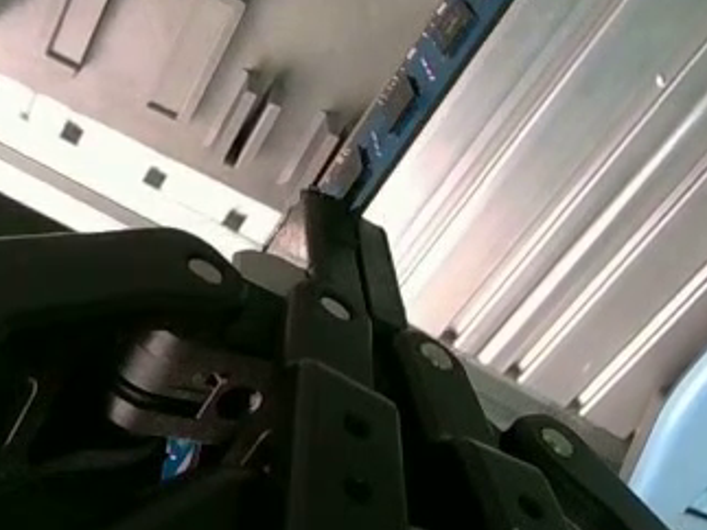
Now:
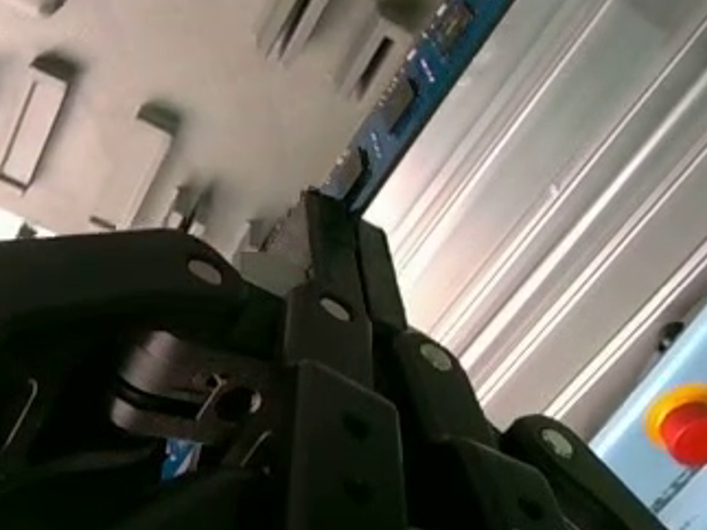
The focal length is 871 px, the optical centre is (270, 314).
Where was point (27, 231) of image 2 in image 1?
[73, 126]
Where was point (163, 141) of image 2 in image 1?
[233, 13]
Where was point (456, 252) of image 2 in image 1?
[550, 152]
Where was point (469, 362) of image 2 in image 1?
[556, 280]
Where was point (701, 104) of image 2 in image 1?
out of view
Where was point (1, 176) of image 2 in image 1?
[50, 52]
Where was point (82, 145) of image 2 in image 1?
[141, 20]
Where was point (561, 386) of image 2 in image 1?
[655, 308]
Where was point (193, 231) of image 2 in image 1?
[266, 114]
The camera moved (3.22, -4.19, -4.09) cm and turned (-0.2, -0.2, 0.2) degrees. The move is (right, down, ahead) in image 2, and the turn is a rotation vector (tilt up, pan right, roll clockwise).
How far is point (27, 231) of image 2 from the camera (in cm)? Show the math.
In image 1: (73, 126)
Lens distortion: small
With the camera's turn undone = (73, 126) rotated by (0.2, 0.2, -0.2) degrees = (75, 124)
Disparity in y = 124 − 231 = -107 px
Pixels from centre = 124 − 314 = -190 px
Depth = (focal length × move down − pixels from centre × move ahead) ÷ disparity = (871 × (-4.19) − (-190) × (-4.09)) ÷ (-107) = (-3649.49 − 777.1) ÷ (-107) = -4426.59 ÷ (-107) = 41.4 cm
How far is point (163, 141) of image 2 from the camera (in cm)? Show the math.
In image 1: (233, 13)
Lens distortion: small
With the camera's turn undone = (233, 13) rotated by (0.2, 0.2, -0.2) degrees = (235, 10)
Disparity in y = 10 − 141 = -131 px
Pixels from centre = 10 − 314 = -304 px
Depth = (focal length × move down − pixels from centre × move ahead) ÷ disparity = (871 × (-4.19) − (-304) × (-4.09)) ÷ (-131) = (-3649.49 − 1243.36) ÷ (-131) = -4892.85 ÷ (-131) = 37.4 cm
